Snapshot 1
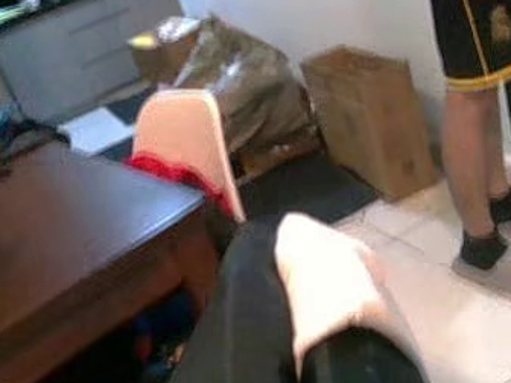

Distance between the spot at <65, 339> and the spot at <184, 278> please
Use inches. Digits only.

5.2

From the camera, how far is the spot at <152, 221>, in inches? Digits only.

25.2

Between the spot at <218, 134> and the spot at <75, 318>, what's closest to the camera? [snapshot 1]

spot at <75, 318>

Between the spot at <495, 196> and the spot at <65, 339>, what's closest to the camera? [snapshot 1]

spot at <65, 339>

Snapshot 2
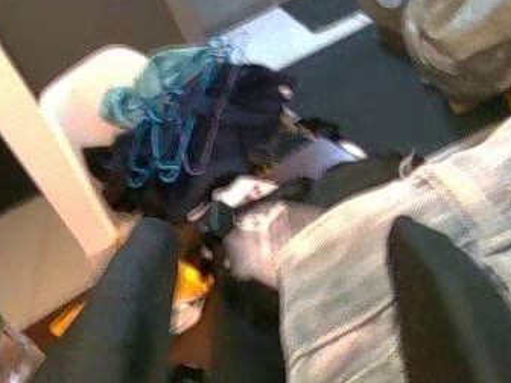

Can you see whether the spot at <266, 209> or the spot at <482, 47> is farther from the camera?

spot at <482, 47>

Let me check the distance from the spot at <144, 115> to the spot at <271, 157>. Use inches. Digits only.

10.6

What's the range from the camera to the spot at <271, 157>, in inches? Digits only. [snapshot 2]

41.3

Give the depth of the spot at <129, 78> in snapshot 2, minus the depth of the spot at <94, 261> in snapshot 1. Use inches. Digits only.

24.0

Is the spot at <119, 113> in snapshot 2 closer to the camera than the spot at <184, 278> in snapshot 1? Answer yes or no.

no

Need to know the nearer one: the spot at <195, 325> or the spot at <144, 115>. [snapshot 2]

spot at <195, 325>

